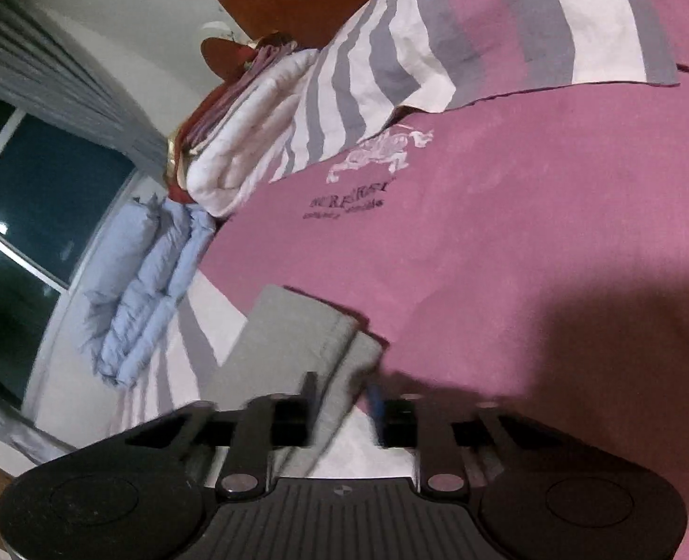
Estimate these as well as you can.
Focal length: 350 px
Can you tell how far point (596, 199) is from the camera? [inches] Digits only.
5.0
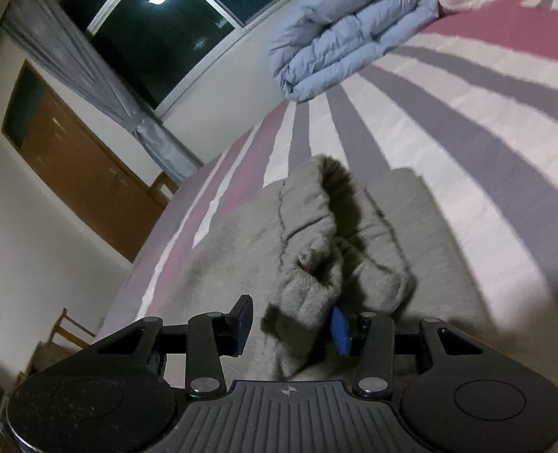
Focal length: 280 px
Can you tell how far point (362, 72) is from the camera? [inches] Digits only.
24.4
